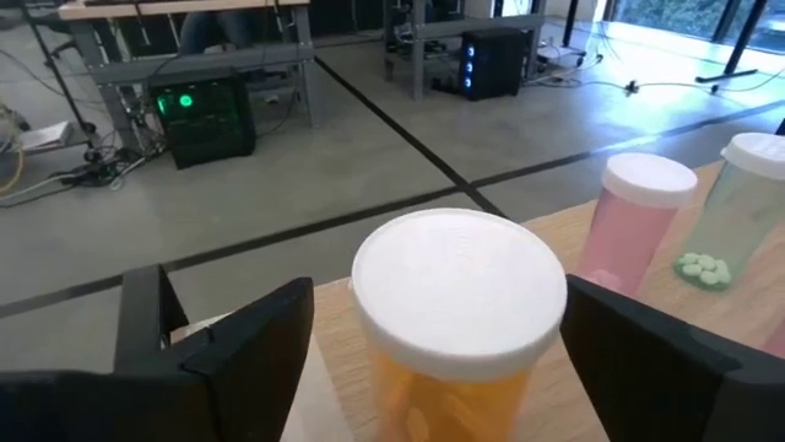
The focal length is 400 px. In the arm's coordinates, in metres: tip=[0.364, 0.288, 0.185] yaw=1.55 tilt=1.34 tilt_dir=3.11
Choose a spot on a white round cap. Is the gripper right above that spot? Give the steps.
White round cap: at (753, 152)
Spot straight below the gripper: (433, 294)
Gap right in the picture ~ 0.115 m
Gap up in the picture ~ 0.048 m
Picture right, in the arm's axes = (cos(yaw), sin(yaw)) = (cos(1.55), sin(1.55)) = (0.021, 1.000)
Picture up, in the arm's axes = (-sin(yaw), cos(yaw)) = (-1.000, 0.021)
Move = gap right * picture right + gap up * picture up = 0.115 * (0.021, 1.000) + 0.048 * (-1.000, 0.021) = (-0.046, 0.116) m
Target = tip + move = (0.364, 0.288) + (-0.046, 0.116) = (0.318, 0.404) m
Distance to move = sqrt((-0.046)**2 + 0.116**2) = 0.125 m
Lined up (within 0.02 m)? 0.125 >= 0.02, so no
